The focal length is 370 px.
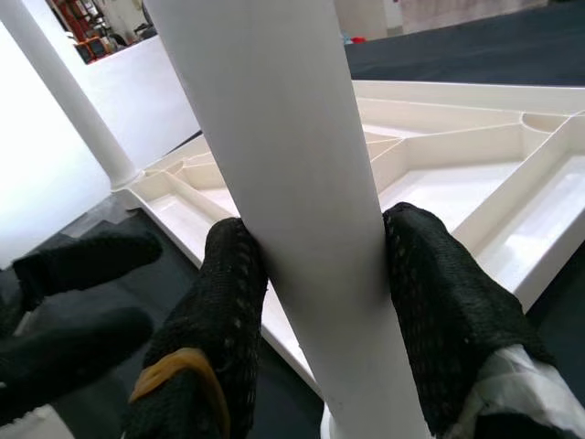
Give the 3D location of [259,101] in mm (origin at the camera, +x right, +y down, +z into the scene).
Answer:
(-6, -20, 68)

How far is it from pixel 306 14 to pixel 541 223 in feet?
0.698

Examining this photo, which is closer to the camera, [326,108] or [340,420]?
[326,108]

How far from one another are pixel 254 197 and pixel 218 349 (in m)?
0.032

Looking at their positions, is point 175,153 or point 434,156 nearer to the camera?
point 434,156

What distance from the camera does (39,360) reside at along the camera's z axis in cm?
11.7

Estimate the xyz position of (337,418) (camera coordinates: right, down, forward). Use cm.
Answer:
(1.4, 6.6, 11.8)

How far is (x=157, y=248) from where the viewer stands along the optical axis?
0.190 m

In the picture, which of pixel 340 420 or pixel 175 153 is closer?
pixel 340 420

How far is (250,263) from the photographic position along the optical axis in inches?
3.17

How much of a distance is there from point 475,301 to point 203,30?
6.5cm

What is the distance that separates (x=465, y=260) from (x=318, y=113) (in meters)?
0.039

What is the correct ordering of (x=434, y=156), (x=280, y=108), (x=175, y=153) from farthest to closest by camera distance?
(x=175, y=153)
(x=434, y=156)
(x=280, y=108)

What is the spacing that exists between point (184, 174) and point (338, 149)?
0.477 metres

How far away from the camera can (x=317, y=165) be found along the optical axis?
7.4cm

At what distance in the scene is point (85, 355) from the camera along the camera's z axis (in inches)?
4.91

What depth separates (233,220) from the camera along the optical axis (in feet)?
0.297

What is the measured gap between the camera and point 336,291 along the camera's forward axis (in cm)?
8.6

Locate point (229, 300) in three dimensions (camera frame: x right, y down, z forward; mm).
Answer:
(-12, 16, 67)

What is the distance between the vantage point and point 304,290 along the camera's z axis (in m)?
0.088

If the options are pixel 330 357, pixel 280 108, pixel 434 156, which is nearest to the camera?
pixel 280 108

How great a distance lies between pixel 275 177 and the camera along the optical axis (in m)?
0.074

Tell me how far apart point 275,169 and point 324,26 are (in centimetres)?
2.8
